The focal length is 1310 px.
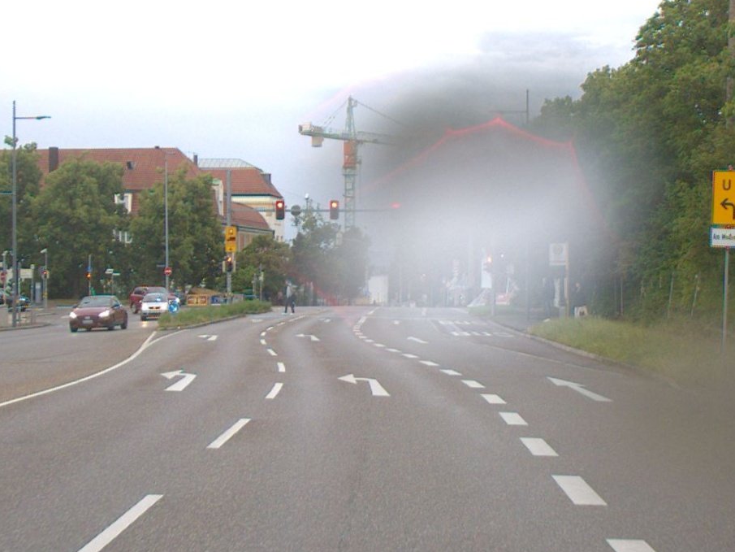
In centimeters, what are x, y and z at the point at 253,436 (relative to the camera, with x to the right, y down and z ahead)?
(-123, 166, 1421)

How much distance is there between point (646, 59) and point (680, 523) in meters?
43.1

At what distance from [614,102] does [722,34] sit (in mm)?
13572

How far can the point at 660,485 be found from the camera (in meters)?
11.2

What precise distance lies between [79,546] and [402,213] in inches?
2632

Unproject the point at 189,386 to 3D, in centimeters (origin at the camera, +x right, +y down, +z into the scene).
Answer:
(-283, 168, 2082)

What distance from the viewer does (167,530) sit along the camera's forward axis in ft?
27.7

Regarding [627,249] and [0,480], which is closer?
[0,480]

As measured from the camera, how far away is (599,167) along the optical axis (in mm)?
55229

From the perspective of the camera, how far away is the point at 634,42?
168 feet

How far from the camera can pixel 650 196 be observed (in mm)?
51584

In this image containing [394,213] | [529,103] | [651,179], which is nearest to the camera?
[651,179]

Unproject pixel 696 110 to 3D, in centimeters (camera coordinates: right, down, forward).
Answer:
(1215, -580, 4875)

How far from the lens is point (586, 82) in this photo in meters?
75.8

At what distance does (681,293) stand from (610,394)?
91.3 ft

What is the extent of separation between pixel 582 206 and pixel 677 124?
13399mm

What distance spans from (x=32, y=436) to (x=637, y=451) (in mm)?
6314

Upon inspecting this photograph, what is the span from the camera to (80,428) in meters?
14.4

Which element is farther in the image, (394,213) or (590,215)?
(394,213)

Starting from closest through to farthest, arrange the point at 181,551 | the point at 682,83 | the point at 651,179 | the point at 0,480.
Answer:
the point at 181,551 < the point at 0,480 < the point at 682,83 < the point at 651,179

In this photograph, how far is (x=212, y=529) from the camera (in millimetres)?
8666

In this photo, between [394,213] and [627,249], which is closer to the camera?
[627,249]

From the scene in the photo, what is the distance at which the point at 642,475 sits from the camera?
38.0 ft
